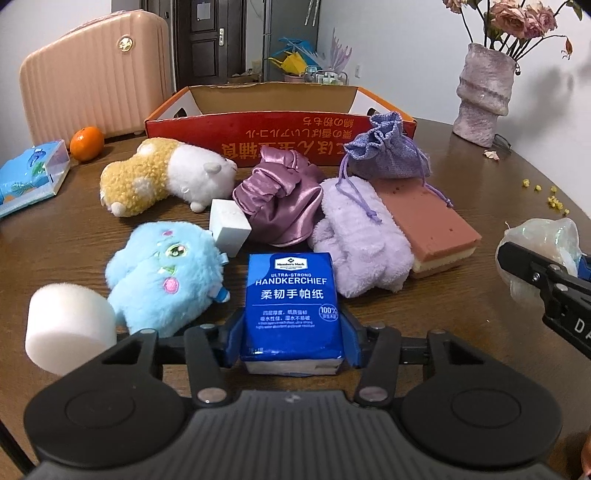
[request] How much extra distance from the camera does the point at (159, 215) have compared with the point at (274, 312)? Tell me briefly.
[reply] Looks like 106 mm.
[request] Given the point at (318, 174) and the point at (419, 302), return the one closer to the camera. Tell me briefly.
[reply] the point at (419, 302)
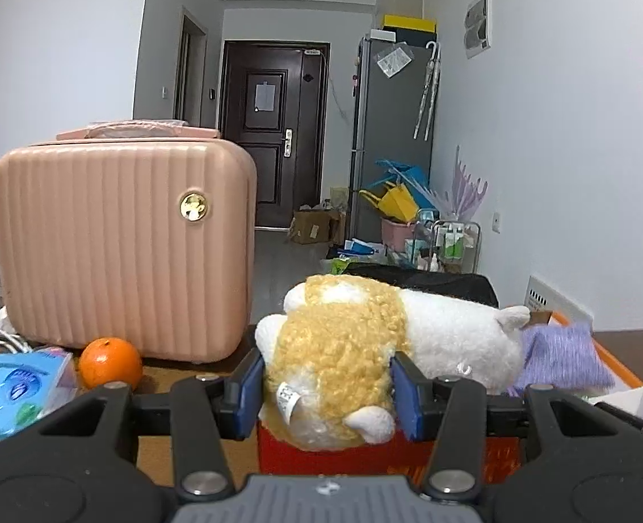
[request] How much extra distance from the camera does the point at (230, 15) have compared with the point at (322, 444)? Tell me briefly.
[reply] Looks like 3960 mm.
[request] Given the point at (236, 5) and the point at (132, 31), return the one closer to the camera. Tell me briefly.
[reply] the point at (132, 31)
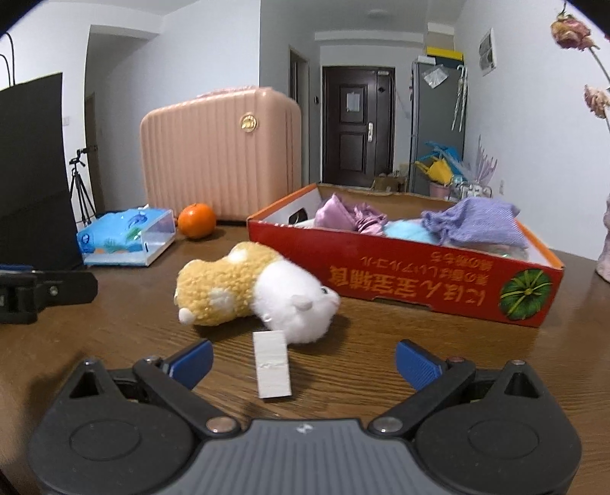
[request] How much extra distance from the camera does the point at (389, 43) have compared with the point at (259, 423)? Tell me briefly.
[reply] Looks like 3115 mm.
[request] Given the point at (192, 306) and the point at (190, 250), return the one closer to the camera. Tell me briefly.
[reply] the point at (192, 306)
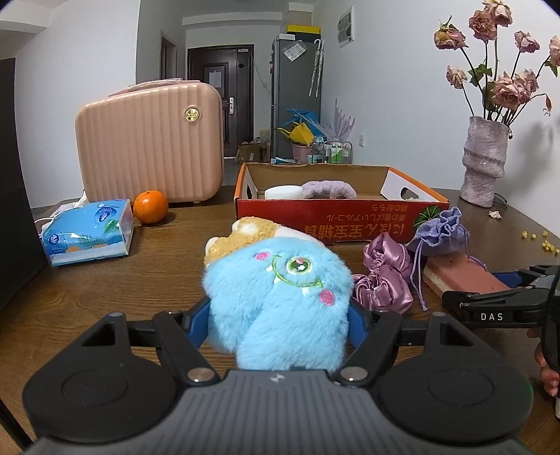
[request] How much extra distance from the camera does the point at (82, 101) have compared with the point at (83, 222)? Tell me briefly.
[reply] Looks like 1628 mm.
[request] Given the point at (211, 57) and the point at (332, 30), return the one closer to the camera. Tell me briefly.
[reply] the point at (332, 30)
